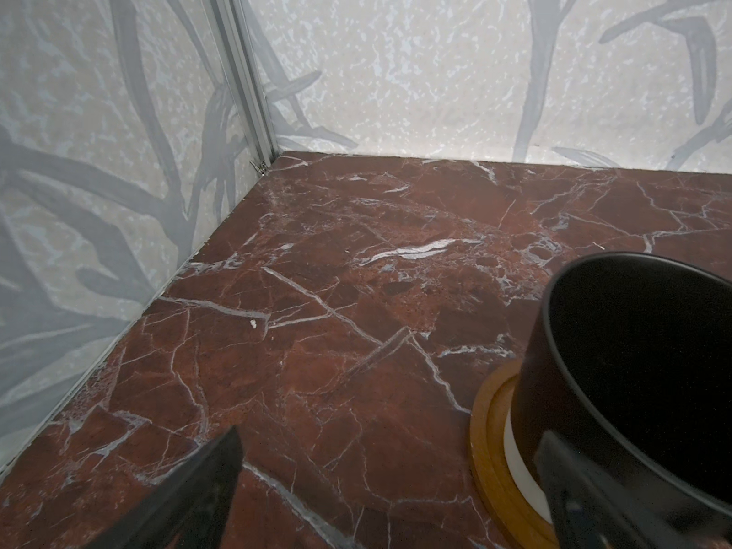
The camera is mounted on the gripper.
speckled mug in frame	false
the wooden coaster at (487, 428) camera depth	0.175 m
depth at the spot at (340, 293)	0.271 m
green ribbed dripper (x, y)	no green ribbed dripper in this image
